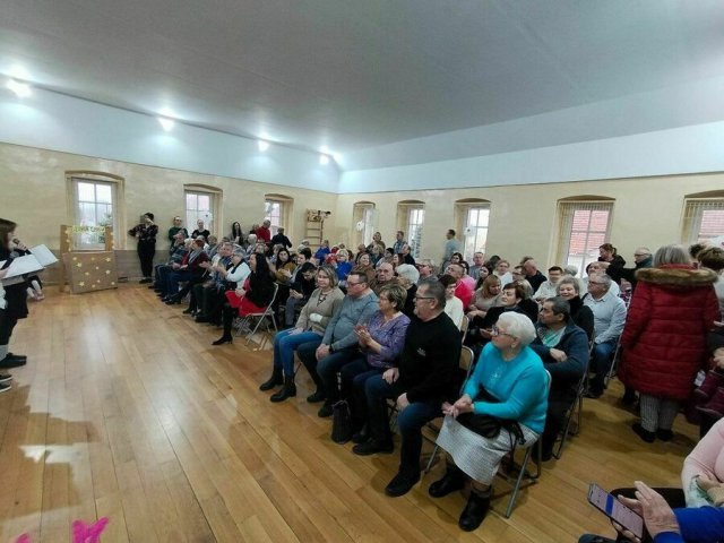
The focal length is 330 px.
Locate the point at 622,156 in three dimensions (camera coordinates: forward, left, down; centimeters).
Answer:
(570, -446, -196)

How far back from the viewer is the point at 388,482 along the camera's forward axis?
7.02ft

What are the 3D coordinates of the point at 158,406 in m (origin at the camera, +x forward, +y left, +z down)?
(2.84, 1.73, 1.15)

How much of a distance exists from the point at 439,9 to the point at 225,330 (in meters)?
4.40

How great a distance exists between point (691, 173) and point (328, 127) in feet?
22.0

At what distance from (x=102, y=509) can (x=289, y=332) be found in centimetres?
182

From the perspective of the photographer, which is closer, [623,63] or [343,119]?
[623,63]

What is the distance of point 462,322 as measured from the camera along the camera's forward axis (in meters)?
3.29

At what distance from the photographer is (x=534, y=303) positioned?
306cm

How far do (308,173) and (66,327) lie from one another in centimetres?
794

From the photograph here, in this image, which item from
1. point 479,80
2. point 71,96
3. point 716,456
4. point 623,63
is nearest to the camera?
point 716,456

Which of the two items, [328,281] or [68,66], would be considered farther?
[68,66]

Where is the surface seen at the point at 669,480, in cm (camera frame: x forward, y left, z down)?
(223, -206, 140)

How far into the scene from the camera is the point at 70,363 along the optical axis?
11.7ft

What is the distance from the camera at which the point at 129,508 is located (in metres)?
1.84

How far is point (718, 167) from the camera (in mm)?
4836

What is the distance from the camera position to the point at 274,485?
6.74 ft

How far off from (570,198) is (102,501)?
7.67 metres

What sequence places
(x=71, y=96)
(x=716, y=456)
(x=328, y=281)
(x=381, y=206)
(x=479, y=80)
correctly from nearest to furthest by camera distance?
(x=716, y=456), (x=328, y=281), (x=479, y=80), (x=71, y=96), (x=381, y=206)

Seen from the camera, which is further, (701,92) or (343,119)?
(343,119)

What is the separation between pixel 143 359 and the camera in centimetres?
376

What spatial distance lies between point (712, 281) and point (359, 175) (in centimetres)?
973

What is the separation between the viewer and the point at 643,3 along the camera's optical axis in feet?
9.82
